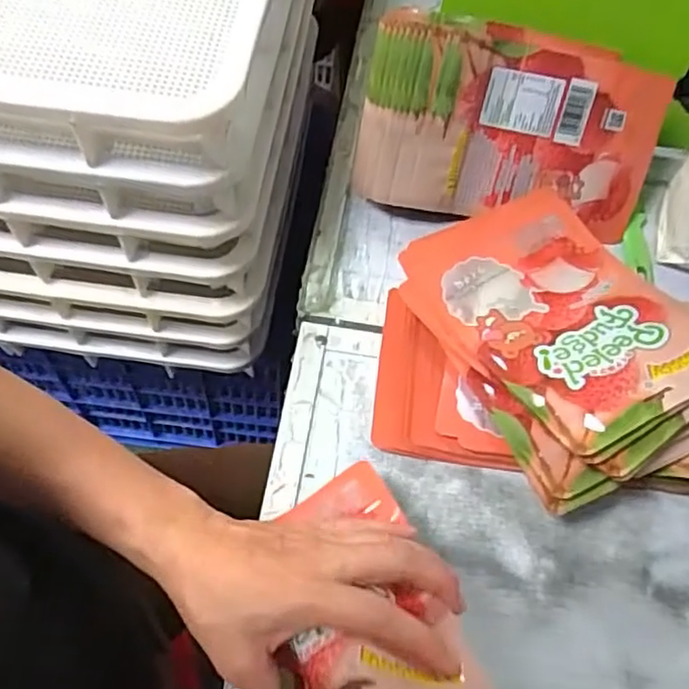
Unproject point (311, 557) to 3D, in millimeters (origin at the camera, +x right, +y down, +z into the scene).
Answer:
(-18, 118, 360)

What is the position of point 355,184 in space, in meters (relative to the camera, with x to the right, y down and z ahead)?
(0.010, -0.159, 0.667)

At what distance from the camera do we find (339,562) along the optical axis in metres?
0.36

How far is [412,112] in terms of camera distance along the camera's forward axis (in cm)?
60.4

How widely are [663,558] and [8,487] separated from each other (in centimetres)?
47.2

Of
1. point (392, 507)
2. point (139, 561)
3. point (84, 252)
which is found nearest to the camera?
point (139, 561)

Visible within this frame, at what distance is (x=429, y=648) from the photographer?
32.9 centimetres

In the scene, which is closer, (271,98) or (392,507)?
(392,507)

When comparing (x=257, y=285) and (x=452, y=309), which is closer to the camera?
(x=452, y=309)

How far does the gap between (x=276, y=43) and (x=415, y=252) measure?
223 mm

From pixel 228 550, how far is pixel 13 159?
35.4 centimetres

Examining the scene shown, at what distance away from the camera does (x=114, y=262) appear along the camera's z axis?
611 mm

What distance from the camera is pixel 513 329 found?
1.805 feet

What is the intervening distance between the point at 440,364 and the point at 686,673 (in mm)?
288

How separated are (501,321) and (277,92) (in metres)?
0.32

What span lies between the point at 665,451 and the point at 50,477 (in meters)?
0.42

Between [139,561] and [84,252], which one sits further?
[84,252]

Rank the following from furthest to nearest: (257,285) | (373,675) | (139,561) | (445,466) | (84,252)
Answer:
1. (257,285)
2. (84,252)
3. (445,466)
4. (139,561)
5. (373,675)

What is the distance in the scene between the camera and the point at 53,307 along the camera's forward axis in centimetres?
70.3

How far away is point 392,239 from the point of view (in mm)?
657

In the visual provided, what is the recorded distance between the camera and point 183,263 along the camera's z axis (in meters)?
0.61

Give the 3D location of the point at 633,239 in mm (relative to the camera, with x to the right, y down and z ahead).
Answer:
(288, -104, 675)

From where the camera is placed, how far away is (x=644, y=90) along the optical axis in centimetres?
63.0
